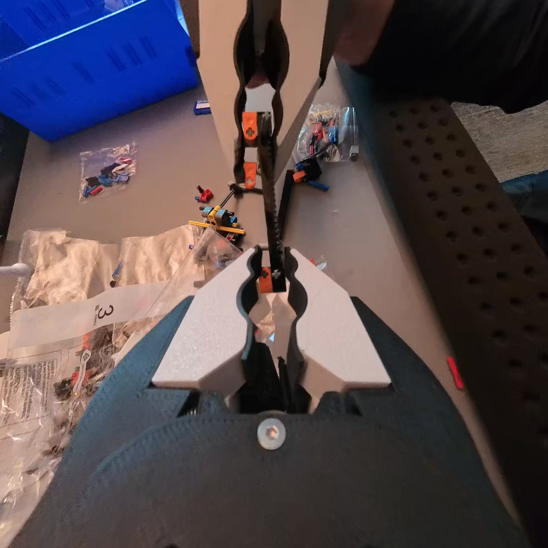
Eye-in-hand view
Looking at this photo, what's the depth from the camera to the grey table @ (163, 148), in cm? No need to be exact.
About 33 cm
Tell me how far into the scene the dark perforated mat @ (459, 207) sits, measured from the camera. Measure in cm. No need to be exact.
About 21 cm
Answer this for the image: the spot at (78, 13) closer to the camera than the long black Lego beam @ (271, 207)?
No
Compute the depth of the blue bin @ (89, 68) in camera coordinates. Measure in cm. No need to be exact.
About 30 cm
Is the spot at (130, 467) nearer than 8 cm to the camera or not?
Yes
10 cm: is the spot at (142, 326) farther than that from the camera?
Yes
